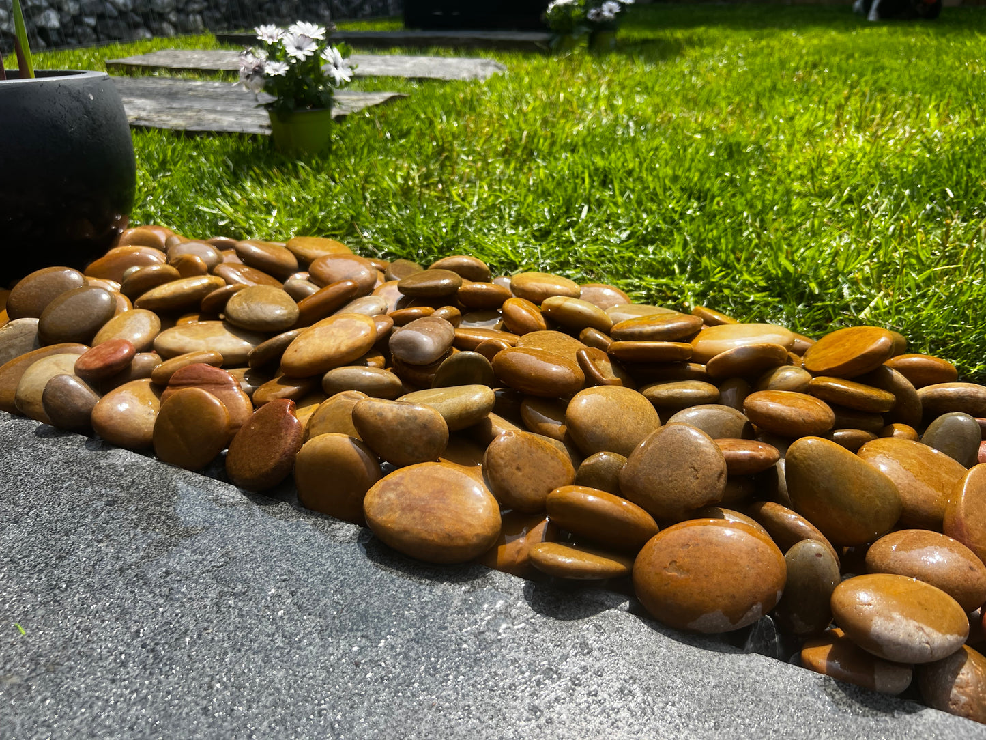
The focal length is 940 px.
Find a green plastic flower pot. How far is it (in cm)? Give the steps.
Pixel: (301, 131)
Endpoints: (271, 134), (331, 127)
Apparent size = √((331 − 271)² + (134 − 127)²) = 60 px
Actual size ≈ 10.0 cm
Depth = focal length × actual size ÷ apparent size = 940 × 10.0 ÷ 60 = 156.7 cm
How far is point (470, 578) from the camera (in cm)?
79.8
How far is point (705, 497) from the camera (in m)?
0.81
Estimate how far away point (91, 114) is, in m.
1.13
